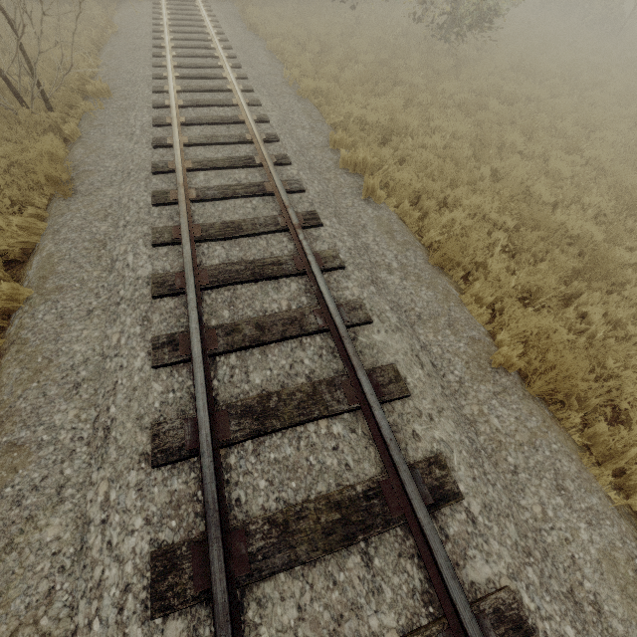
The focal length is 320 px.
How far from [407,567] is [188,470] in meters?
1.93

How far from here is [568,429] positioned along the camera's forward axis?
12.7ft

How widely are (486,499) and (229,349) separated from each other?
9.26 feet

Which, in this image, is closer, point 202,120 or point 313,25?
point 202,120

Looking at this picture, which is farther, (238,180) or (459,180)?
(459,180)

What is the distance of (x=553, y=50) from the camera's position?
55.6 ft

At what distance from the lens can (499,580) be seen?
2.45 metres

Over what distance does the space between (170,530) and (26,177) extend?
22.6 feet

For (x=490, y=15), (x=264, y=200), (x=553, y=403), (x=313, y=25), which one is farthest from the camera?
(x=313, y=25)

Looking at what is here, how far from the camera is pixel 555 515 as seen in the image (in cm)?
290

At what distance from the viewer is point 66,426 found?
3.02 metres

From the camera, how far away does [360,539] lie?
249cm

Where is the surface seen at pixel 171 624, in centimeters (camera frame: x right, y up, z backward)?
(-99, -207, -215)

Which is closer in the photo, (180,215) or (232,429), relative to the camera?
(232,429)

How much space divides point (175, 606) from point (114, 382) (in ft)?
6.61

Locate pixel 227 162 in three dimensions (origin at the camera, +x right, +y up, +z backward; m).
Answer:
(-1.70, 2.90, -5.93)

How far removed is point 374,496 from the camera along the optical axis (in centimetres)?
269

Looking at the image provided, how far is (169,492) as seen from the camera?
262cm

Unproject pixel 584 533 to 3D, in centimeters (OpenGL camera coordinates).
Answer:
(236, -191, -283)

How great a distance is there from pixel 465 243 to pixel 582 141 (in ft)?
21.5

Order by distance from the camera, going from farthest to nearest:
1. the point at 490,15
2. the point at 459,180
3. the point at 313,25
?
the point at 313,25, the point at 490,15, the point at 459,180

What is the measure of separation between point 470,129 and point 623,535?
933cm

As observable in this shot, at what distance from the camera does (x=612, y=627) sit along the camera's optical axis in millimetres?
2449
